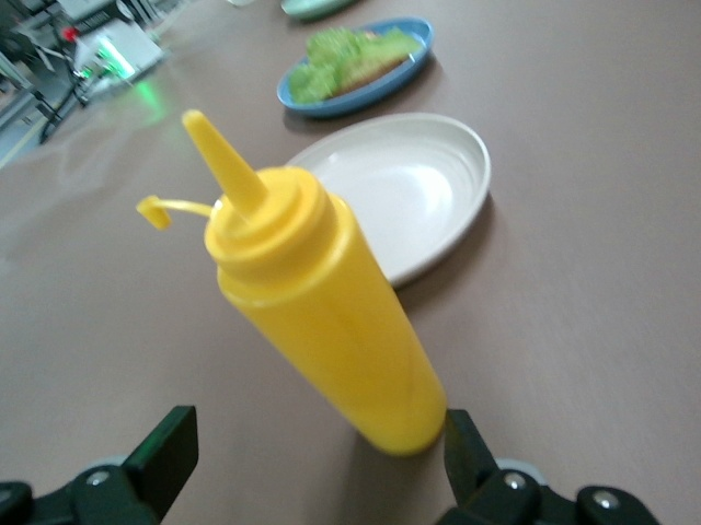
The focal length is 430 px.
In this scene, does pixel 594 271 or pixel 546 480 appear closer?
pixel 546 480

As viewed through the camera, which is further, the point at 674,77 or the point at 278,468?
the point at 674,77

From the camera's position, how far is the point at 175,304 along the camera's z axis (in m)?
0.362

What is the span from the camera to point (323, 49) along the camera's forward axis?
0.508 metres

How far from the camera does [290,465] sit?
227 mm

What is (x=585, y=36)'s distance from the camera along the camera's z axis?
1.297ft

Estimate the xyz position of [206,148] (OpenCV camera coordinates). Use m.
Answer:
(-0.038, -0.030, 0.109)

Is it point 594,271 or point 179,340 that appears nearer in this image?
point 594,271

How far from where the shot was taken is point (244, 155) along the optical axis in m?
0.504

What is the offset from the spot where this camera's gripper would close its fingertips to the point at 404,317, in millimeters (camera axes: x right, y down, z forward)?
(31, -39, 4)

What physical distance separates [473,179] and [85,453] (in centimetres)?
33.1

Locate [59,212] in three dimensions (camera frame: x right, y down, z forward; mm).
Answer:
(-426, -75, 609)

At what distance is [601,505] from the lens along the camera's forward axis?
3.65 inches

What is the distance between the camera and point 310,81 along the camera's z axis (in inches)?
19.68

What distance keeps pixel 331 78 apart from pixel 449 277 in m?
0.318

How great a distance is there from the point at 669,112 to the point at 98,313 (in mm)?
498

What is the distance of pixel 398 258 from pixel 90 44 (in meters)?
1.056

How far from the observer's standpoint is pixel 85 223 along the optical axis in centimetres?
54.8

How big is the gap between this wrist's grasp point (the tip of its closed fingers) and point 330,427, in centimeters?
7.6

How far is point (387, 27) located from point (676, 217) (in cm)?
44.6

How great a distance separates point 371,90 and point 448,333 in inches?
11.76

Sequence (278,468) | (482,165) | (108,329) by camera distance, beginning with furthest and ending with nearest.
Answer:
(108,329), (482,165), (278,468)

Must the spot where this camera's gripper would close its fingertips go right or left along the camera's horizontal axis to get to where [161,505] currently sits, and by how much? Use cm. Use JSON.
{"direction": "left", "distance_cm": 4.5}

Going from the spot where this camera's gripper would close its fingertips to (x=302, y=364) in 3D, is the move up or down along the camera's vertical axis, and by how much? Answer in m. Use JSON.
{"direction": "up", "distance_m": 0.025}

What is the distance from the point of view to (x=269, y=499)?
0.720 feet

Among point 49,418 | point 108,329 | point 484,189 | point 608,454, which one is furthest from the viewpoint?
point 108,329

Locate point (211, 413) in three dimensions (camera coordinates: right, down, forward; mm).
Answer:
(-91, 96, 270)
